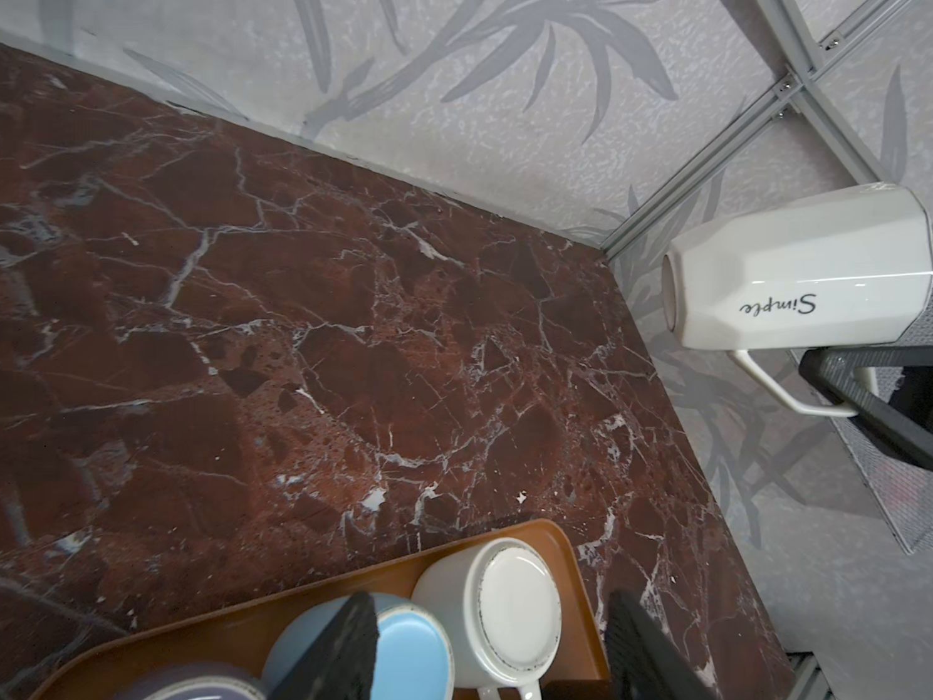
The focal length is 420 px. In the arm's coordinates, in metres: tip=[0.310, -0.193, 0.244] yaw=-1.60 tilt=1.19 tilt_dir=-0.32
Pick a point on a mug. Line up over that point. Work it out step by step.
Mug: at (487, 588)
Where the gripper would land: (258, 676)
Offset right in the image ~ 0.106 m
Offset up in the image ~ 0.041 m
Image right, in the arm's axes = (cos(yaw), sin(yaw)) = (cos(-1.60), sin(-1.60)) = (-0.029, -1.000)
Image up, in the arm's axes = (-sin(yaw), cos(yaw)) = (1.000, -0.029)
Move = offset right * image right + offset up * image up = 0.106 * (-0.029, -1.000) + 0.041 * (1.000, -0.029) = (0.038, -0.107) m
Target = tip + move = (0.310, -0.193) + (0.038, -0.107) = (0.348, -0.300) m
Distance to move = sqrt(0.038**2 + (-0.107)**2) = 0.114 m
Already lined up (within 0.02 m)? 0.114 >= 0.02, so no
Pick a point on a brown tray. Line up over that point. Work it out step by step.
Brown tray: at (232, 635)
Where the gripper would land: (258, 676)
Offset right in the image ~ -0.020 m
Offset up in the image ~ 0.018 m
Image right, in the arm's axes = (cos(yaw), sin(yaw)) = (cos(-1.60), sin(-1.60)) = (-0.029, -1.000)
Image up, in the arm's axes = (-sin(yaw), cos(yaw)) = (1.000, -0.029)
Move = offset right * image right + offset up * image up = -0.020 * (-0.029, -1.000) + 0.018 * (1.000, -0.029) = (0.019, 0.019) m
Target = tip + move = (0.310, -0.193) + (0.019, 0.019) = (0.329, -0.174) m
Distance to move = sqrt(0.019**2 + 0.019**2) = 0.027 m
Already lined up (within 0.02 m)? 0.027 >= 0.02, so no
